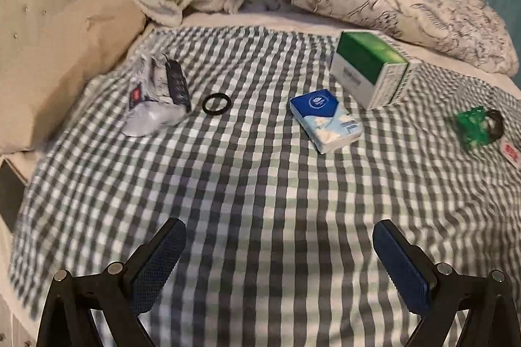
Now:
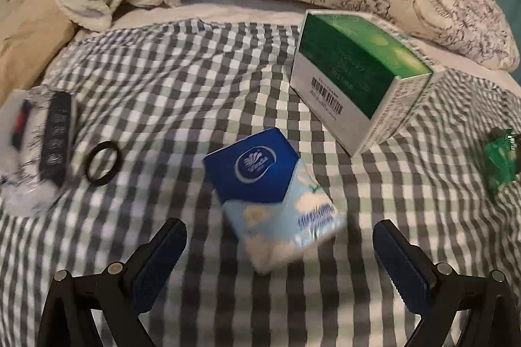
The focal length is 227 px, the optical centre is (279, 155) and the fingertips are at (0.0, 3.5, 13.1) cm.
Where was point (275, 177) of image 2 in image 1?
[327, 108]
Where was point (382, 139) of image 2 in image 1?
[383, 102]
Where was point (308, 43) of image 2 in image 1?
[342, 49]
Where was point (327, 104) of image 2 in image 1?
[352, 81]
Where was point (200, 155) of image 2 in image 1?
[283, 102]
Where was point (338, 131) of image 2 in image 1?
[358, 95]
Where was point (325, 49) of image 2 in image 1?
[351, 51]
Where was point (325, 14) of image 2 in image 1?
[351, 32]
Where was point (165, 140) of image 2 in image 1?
[259, 94]
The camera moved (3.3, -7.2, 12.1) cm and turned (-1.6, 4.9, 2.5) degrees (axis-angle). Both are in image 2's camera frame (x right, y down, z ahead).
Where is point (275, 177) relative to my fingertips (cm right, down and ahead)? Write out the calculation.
In image 1: (327, 108)
Lens distortion: small
With the camera's turn undone = (327, 108) rotated by (1.6, -4.9, -2.5) degrees = (305, 100)
Parallax in y = 100 - 177 = -77 px
Pixels from centre = 100 - 155 = -55 px
Depth = (focal length * move down - pixels from centre * move ahead) / parallax = (227 * (-7.2) - (-55) * 12.1) / (-77) = (-1634.4 - (-665.5)) / (-77) = -968.9 / (-77) = 12.6 cm
Right of the camera = (x - centre x) * depth / focal length = (275 - 279) * 12.6 / 227 = -0.2 cm
Down from the camera = (y - centre y) * depth / focal length = (177 - 155) * 12.6 / 227 = 1.2 cm
Offset = (right, down, depth) - fingertips = (-0.2, 1.2, 12.6) - (0.0, 3.5, 13.1) = (-0.2, -2.3, -0.5) cm
Would the fingertips close on that exact spot? no
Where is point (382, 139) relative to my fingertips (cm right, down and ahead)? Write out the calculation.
In image 1: (383, 102)
Lens distortion: too large to triangulate
Estimated depth ≈ 16.4 cm
Right of the camera ≈ 8.0 cm
Down from the camera ≈ -1.3 cm
Offset = (right, down, depth) - fingertips = (8.0, -1.3, 16.4) - (0.0, 3.5, 13.1) = (8.0, -4.8, 3.3) cm
Would the fingertips close on that exact spot? no
